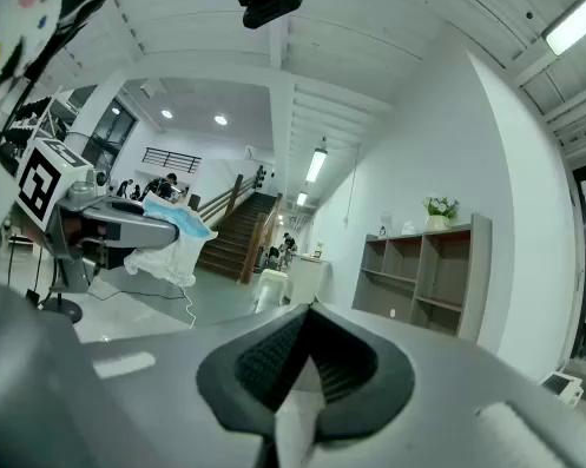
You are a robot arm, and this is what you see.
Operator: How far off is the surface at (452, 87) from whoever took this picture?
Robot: 610 millimeters.
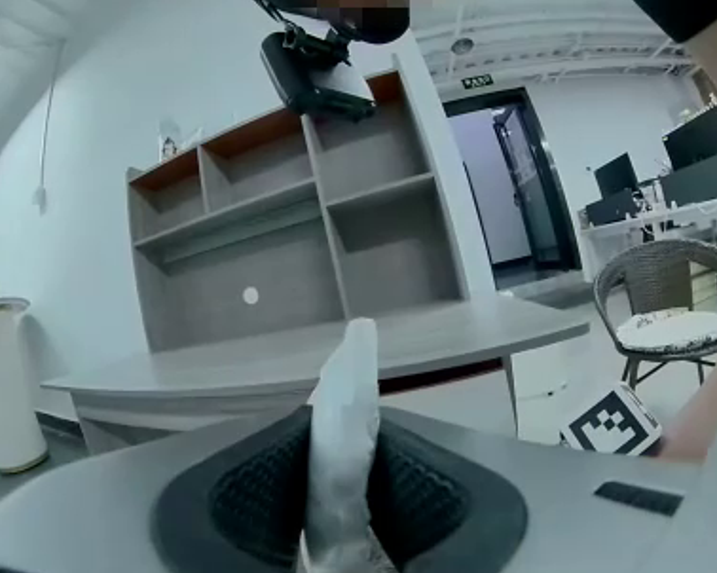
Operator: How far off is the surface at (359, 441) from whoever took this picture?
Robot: 94 millimeters.
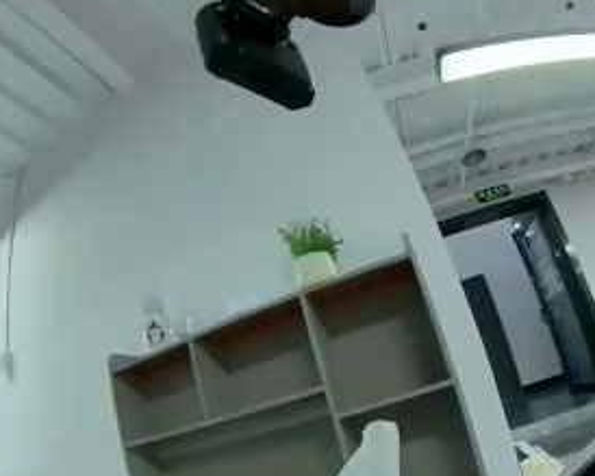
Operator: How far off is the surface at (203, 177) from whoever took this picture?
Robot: 1183 millimeters.
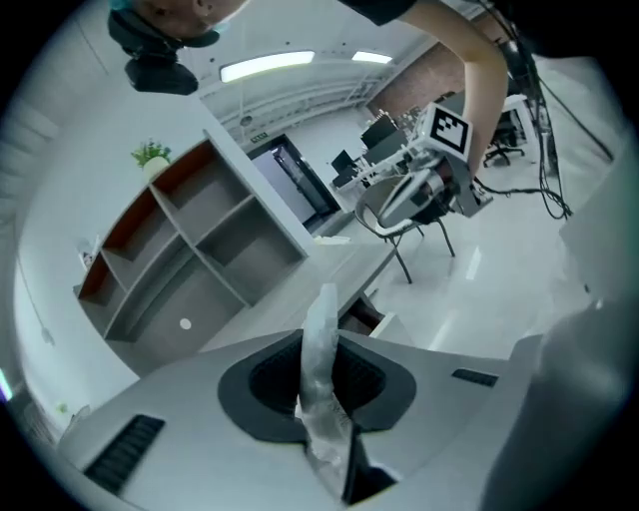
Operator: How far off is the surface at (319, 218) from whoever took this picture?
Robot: 4302 millimeters.
